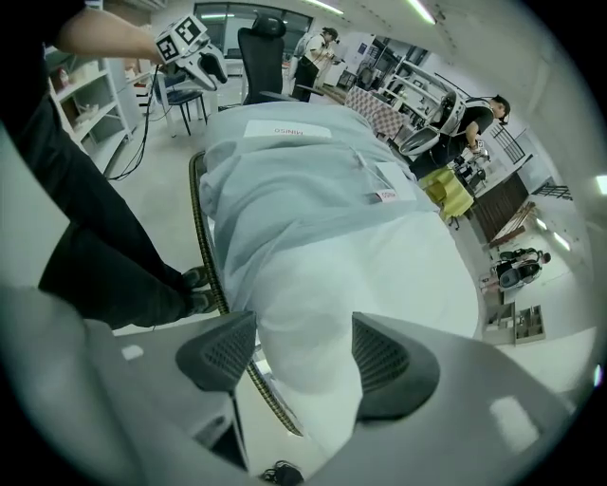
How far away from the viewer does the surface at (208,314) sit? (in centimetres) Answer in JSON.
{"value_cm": 69.7}
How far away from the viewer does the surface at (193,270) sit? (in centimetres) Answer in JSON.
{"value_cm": 69.5}
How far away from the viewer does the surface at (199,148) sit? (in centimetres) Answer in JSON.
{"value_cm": 110.6}
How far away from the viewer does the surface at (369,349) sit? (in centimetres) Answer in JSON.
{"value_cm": 7.7}
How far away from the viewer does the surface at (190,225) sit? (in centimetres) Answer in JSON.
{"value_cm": 84.0}
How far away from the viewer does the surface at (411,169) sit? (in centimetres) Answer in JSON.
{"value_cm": 132.7}
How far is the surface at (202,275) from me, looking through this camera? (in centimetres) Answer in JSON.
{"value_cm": 71.3}
